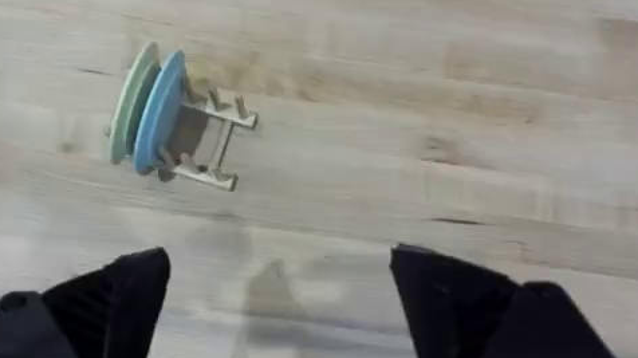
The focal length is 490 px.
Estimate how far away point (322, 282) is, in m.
0.491
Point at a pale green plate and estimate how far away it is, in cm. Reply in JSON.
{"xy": [146, 63], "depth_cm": 40.5}
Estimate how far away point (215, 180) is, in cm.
48.7
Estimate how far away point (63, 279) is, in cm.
49.0
